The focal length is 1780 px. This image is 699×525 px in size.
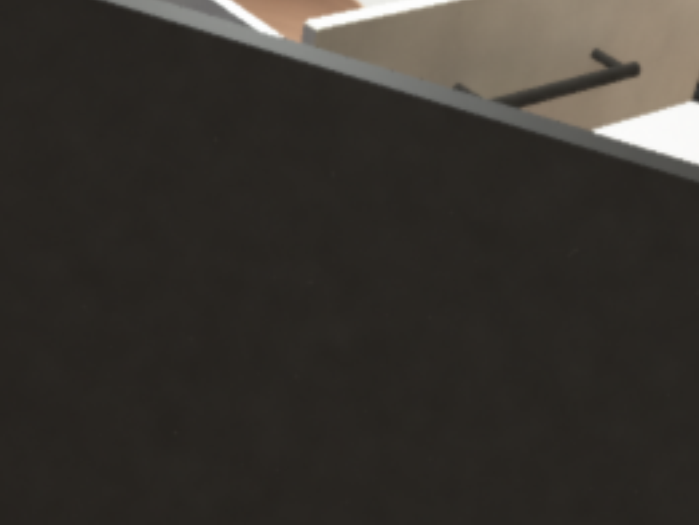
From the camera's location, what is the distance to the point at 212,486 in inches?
43.87

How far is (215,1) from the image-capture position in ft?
3.757

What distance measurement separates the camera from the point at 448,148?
94.8cm

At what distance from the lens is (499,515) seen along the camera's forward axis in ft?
3.443

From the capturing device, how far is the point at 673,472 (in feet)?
3.264

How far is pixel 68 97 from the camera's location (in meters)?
1.015
